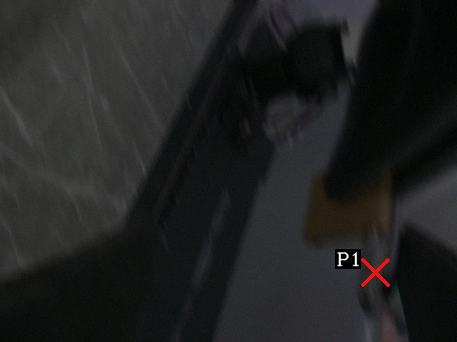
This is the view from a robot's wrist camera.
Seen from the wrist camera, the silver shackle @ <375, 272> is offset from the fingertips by 1.4 in to the right.
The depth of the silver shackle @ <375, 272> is 6.0 in.
